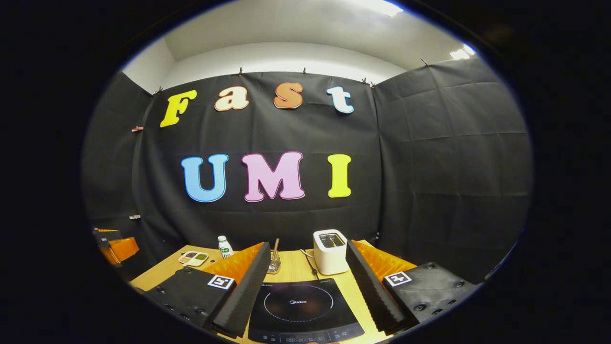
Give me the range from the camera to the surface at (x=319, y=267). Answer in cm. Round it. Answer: Approximately 53 cm.
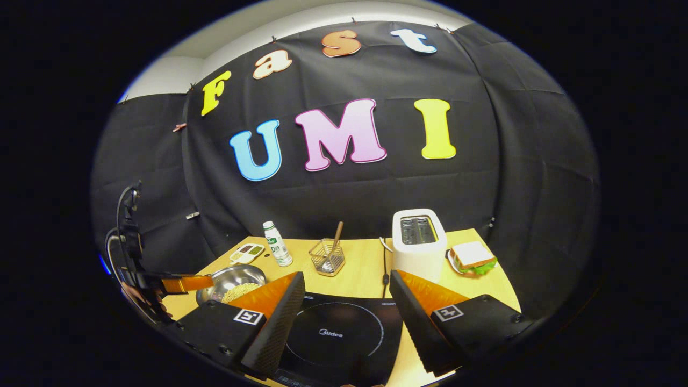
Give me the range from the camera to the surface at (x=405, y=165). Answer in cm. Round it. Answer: Approximately 71 cm.
